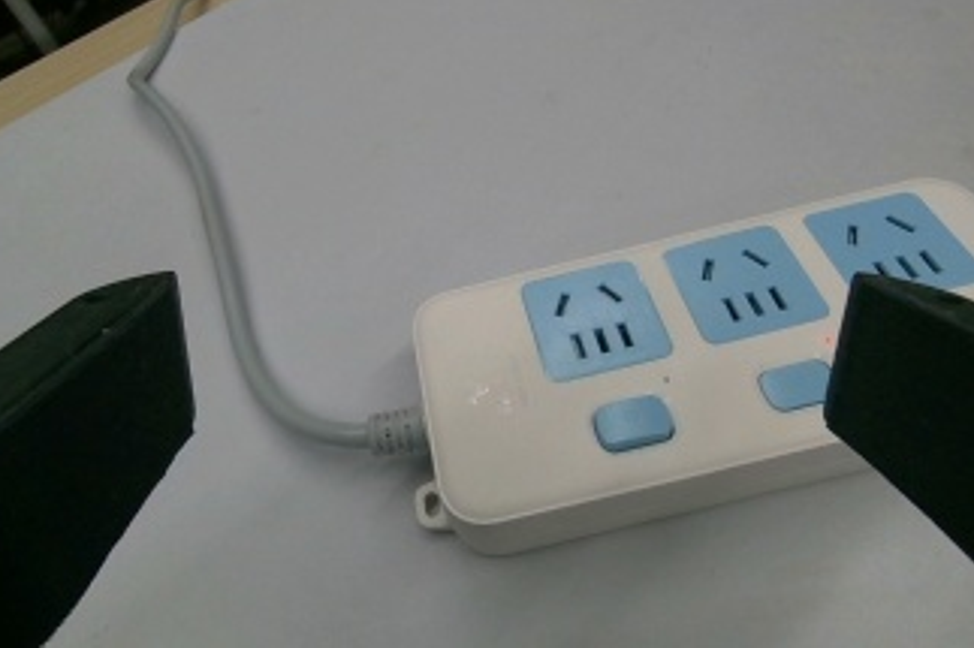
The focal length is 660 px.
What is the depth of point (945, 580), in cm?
15.4
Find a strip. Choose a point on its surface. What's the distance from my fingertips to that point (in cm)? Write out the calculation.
Where the fingertips would meet: pixel (520, 298), depth ≈ 11.2 cm
Strip: pixel (713, 363), depth ≈ 16.5 cm
Ahead = object depth − fingertip depth = 16.5 − 11.2 = 5.3 cm
Right of the fingertips ≈ 5.4 cm
Down from the fingertips ≈ 1.7 cm
Total distance = √(ahead² + right² + down²) = √(5.3² + 5.4² + 1.7²) = 7.8 cm
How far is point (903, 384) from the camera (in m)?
0.08
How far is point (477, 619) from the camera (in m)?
0.17
